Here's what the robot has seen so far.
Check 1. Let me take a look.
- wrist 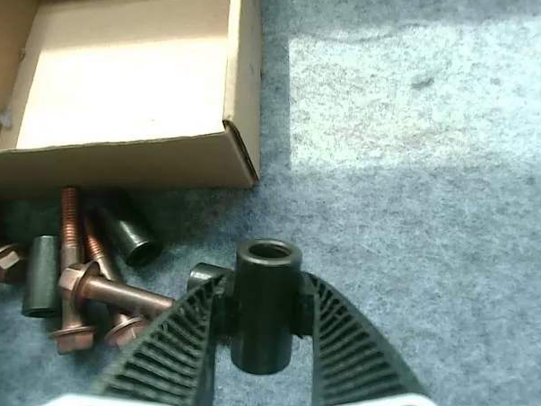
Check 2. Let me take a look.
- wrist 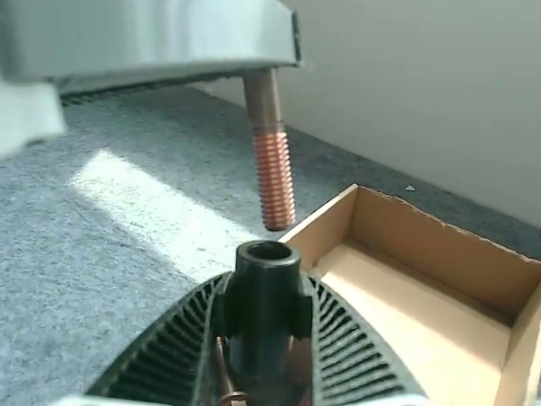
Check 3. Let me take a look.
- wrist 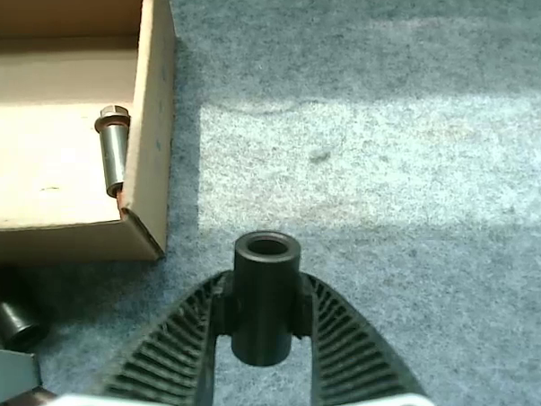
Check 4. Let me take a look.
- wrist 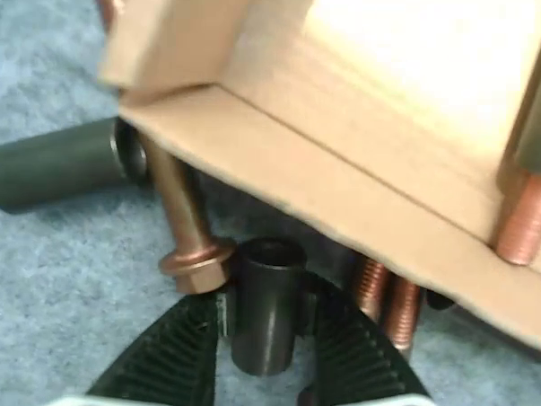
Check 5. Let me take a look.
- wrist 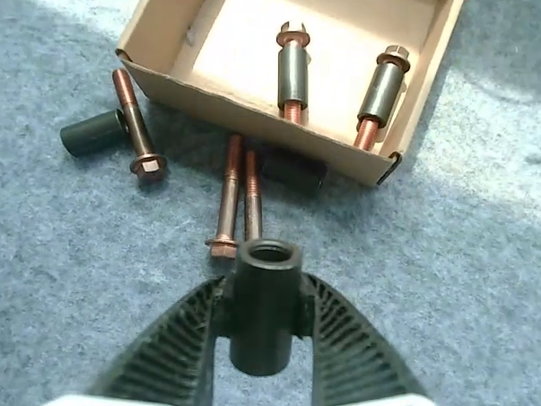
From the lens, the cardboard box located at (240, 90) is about 252 millimeters away.
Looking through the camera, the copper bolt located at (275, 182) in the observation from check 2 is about 120 millimeters away.
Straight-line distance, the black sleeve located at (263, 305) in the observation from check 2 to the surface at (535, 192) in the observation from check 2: 387 millimeters.
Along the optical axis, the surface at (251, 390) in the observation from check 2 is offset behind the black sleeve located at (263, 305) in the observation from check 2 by 113 millimeters.
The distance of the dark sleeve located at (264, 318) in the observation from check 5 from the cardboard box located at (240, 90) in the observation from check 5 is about 176 millimeters.
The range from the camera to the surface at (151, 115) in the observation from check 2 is 536 millimeters.
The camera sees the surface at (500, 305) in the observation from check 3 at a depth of 186 millimeters.
